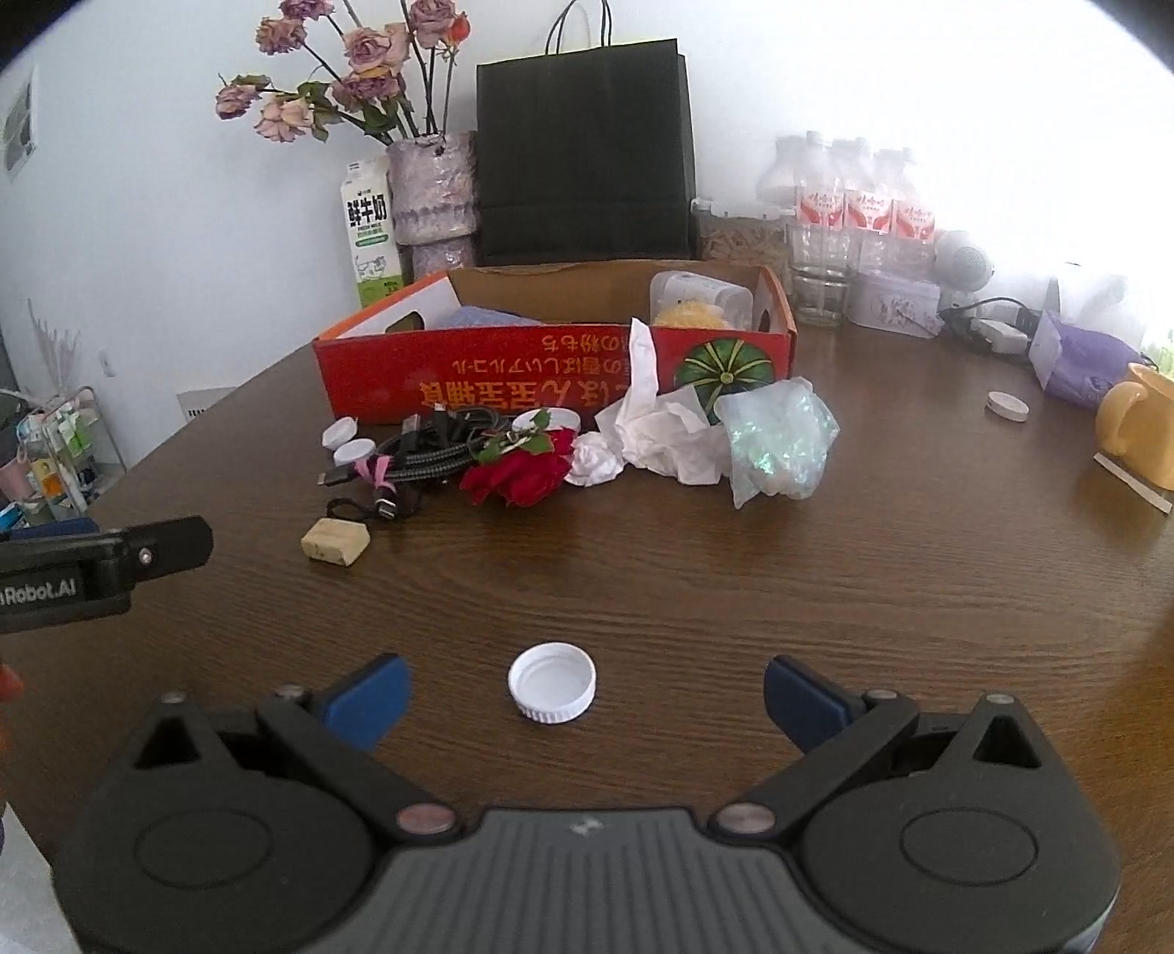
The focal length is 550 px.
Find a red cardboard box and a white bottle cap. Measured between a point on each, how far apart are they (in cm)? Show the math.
Red cardboard box: at (558, 375), depth ~ 32.5 cm
White bottle cap: at (552, 681), depth ~ 19.2 cm
Difference across the image ~ 14.9 cm
Depth difference = 32.5 - 19.2 = 13.3 cm
Distance = sqrt(difference across the image**2 + depth difference**2) = sqrt(14.9**2 + 13.3**2) = 20.0 cm
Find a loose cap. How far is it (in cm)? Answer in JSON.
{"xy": [1007, 406], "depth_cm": 34.7}
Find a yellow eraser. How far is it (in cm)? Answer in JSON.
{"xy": [336, 541], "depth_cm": 25.2}
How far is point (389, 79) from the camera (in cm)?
43.1
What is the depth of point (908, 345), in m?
0.48
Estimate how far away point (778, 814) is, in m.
0.06
